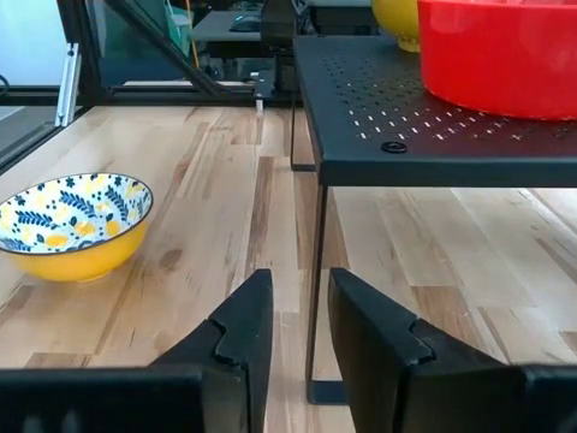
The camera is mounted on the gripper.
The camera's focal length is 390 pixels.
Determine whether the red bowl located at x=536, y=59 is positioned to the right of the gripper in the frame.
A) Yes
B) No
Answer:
A)
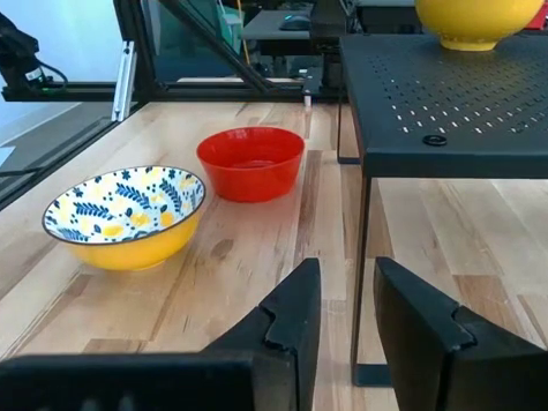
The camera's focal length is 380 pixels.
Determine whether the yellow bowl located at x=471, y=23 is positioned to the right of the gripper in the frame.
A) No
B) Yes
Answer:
B)
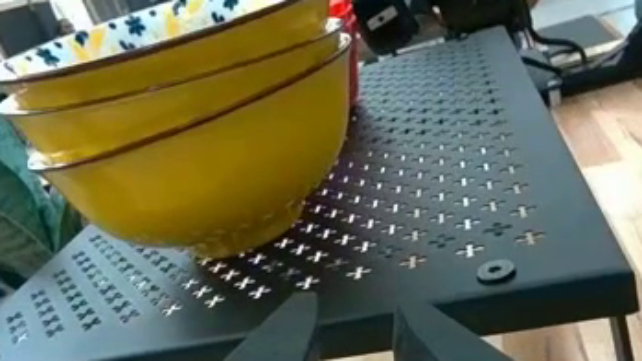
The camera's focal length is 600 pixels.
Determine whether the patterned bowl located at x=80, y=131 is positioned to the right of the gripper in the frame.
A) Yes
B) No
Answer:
B)
